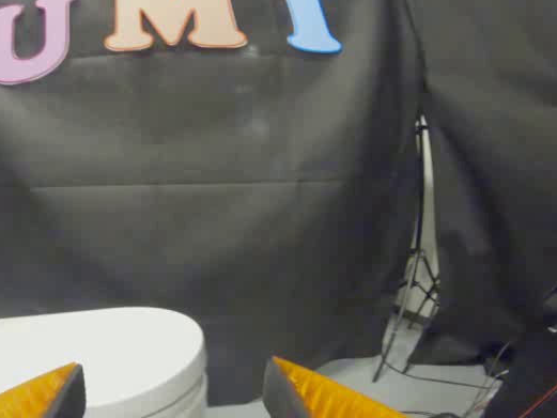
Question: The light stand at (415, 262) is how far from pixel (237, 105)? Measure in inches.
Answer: 32.3 inches

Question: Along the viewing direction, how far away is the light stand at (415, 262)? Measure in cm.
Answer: 115.0 centimetres

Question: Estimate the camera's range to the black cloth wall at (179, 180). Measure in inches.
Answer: 31.6 inches

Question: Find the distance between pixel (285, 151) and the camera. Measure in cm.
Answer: 85.8 centimetres

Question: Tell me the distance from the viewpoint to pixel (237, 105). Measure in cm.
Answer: 83.6 centimetres

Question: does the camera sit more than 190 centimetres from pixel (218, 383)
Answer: no

